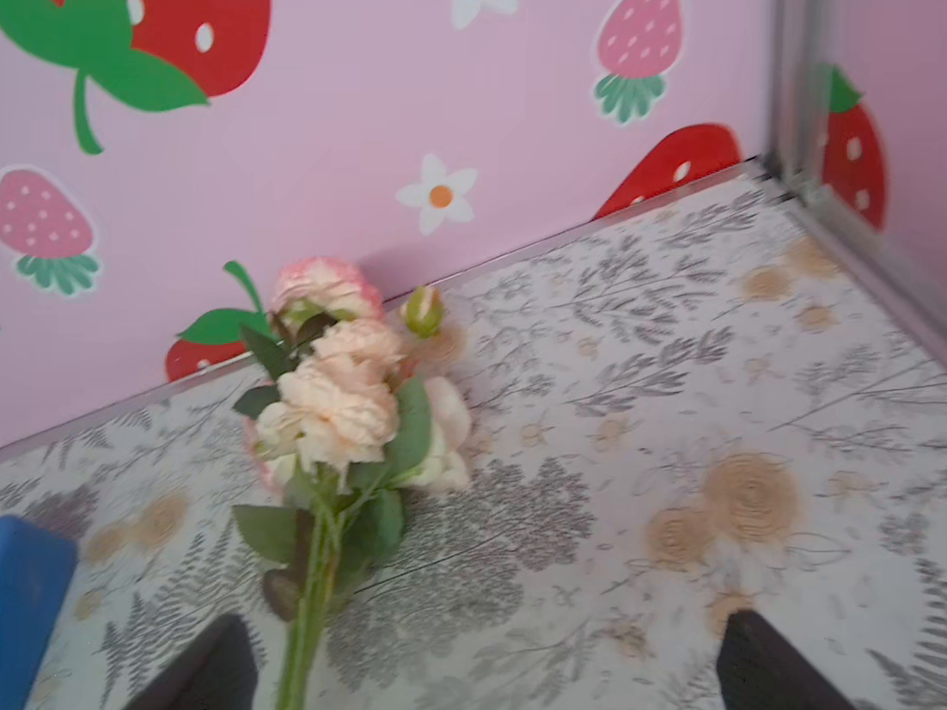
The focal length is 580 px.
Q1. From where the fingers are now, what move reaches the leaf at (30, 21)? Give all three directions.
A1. Left: 277 mm / up: 84 mm / forward: 318 mm

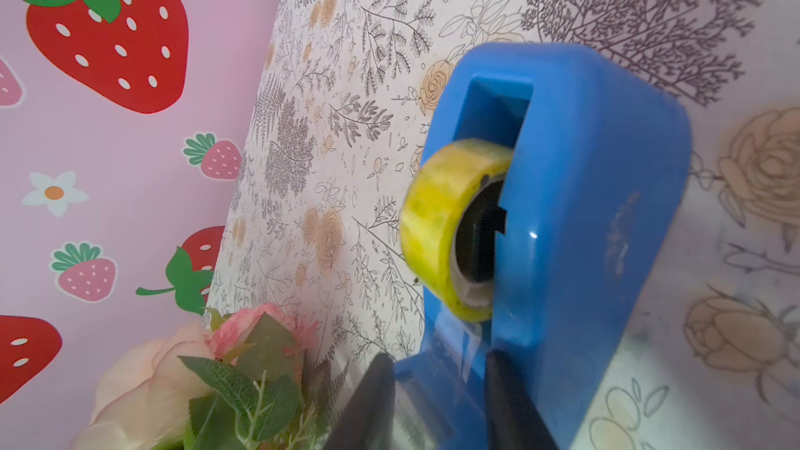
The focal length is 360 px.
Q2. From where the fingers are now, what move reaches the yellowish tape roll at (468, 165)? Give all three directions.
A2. Right: 6 mm / up: 52 mm / forward: 15 mm

